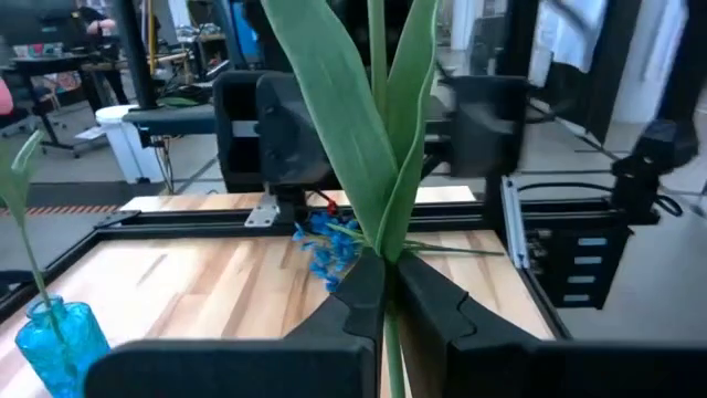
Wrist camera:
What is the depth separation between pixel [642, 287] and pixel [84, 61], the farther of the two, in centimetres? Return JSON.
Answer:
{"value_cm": 175}
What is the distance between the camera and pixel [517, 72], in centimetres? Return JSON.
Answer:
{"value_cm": 49}
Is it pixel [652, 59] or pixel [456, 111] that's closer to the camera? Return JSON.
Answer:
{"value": "pixel [456, 111]"}
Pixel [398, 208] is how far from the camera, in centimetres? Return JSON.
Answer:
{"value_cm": 11}
